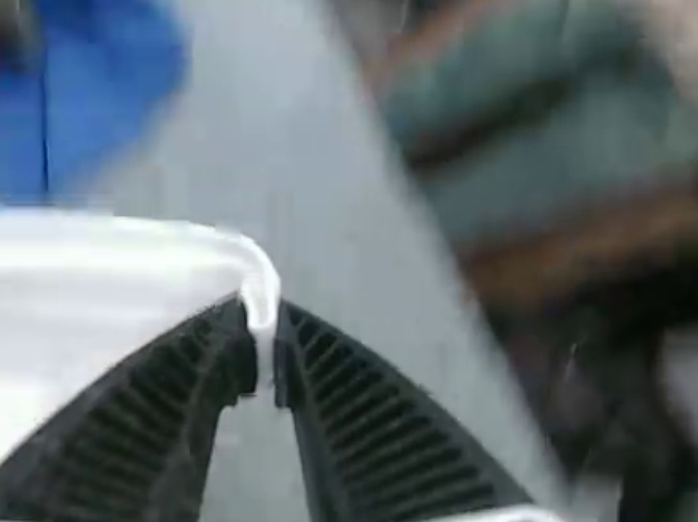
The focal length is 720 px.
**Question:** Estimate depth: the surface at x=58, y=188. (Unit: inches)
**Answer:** About 13.9 in.

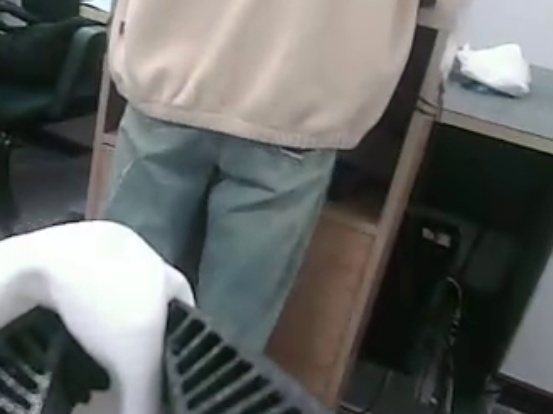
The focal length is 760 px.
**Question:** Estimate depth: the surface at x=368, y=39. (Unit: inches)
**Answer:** About 40.7 in.

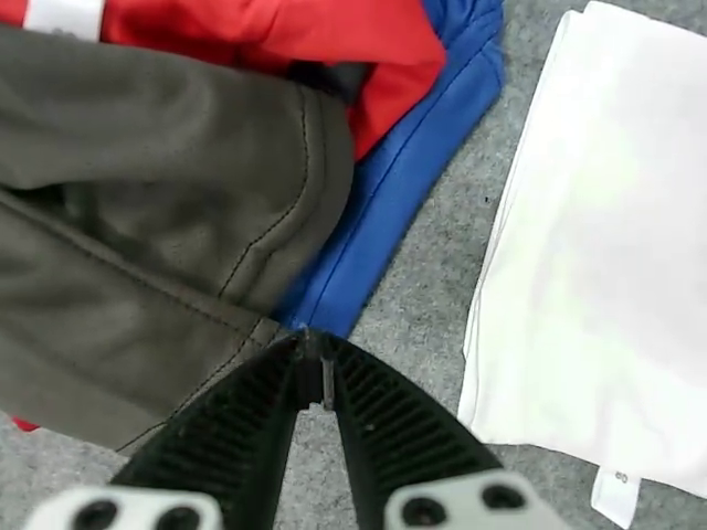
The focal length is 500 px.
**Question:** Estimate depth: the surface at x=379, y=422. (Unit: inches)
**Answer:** About 3.8 in.

